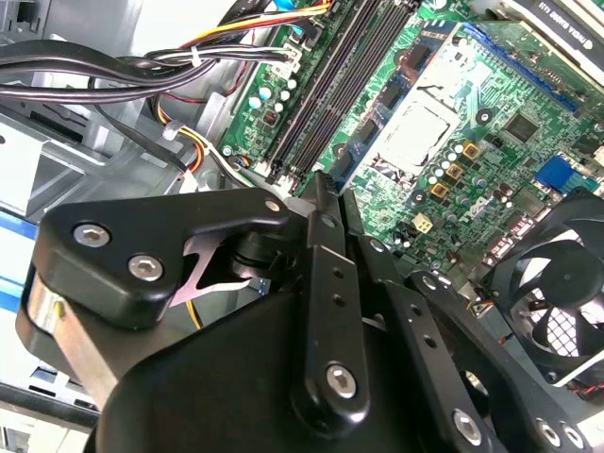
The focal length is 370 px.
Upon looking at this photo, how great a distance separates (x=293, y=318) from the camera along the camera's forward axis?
0.269 feet

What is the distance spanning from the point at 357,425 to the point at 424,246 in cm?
28.2

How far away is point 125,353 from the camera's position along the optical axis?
6.6 centimetres

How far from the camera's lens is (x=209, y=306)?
1.002 feet

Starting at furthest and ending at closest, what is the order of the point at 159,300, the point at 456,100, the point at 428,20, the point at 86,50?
the point at 456,100 → the point at 428,20 → the point at 86,50 → the point at 159,300

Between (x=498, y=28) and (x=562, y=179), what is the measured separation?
0.131m

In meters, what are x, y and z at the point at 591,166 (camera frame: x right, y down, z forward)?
(0.211, -0.042, 0.268)

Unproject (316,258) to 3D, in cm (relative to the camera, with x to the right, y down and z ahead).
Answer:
(0.4, 0.9, 9.5)

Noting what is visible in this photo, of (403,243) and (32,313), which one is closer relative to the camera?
(32,313)

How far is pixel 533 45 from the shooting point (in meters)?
0.192

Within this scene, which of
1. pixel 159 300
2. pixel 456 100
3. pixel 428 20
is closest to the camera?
pixel 159 300

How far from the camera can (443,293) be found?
11.8 cm

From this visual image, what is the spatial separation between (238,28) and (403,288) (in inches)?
6.44

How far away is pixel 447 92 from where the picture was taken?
260 mm

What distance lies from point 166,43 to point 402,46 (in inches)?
6.43

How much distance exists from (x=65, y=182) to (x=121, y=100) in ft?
0.186

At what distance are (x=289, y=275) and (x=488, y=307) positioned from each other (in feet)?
0.838

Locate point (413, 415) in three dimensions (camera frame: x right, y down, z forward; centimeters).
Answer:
(2.2, 3.7, 7.1)

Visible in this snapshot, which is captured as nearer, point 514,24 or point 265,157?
point 514,24

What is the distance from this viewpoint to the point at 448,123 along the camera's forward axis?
0.268 meters

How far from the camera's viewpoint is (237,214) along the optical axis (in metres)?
0.101

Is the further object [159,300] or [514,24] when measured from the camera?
[514,24]

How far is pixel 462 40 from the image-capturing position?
240mm
